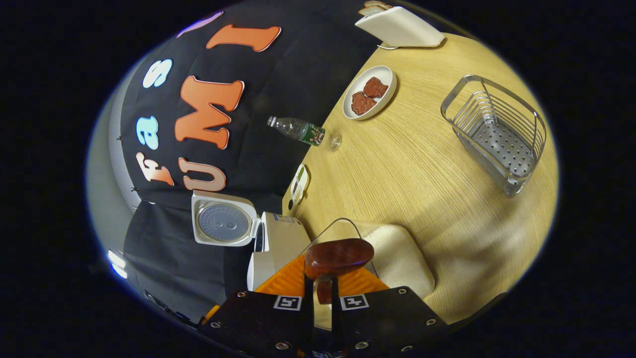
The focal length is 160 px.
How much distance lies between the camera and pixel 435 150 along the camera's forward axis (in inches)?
7.16

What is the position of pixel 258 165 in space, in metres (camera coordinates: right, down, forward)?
(-0.311, -0.096, 0.765)

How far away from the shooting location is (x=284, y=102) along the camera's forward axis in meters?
0.543

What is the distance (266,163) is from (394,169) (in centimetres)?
65.5

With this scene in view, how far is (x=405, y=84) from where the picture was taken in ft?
0.788

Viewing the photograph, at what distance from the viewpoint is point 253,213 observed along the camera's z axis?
481mm

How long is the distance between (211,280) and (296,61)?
134.4 centimetres

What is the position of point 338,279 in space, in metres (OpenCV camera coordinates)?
(0.013, 0.076, 0.092)

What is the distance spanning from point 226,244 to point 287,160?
52.3 cm

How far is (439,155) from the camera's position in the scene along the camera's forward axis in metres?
0.174

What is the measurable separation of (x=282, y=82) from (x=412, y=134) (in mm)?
506

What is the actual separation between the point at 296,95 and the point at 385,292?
0.657 metres

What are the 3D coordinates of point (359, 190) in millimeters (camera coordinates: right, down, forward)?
(84, 19, 331)

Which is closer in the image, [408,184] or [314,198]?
[408,184]

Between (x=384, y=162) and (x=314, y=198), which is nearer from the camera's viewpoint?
(x=384, y=162)

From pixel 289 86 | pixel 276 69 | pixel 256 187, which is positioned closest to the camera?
pixel 276 69

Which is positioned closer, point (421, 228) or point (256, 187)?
point (421, 228)

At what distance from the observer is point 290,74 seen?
45.3cm

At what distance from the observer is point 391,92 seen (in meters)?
0.256

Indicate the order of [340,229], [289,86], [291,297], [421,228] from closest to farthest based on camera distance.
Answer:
1. [291,297]
2. [421,228]
3. [340,229]
4. [289,86]

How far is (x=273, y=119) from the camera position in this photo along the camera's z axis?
0.375m

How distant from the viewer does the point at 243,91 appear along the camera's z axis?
0.464 m

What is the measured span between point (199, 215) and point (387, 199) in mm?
525
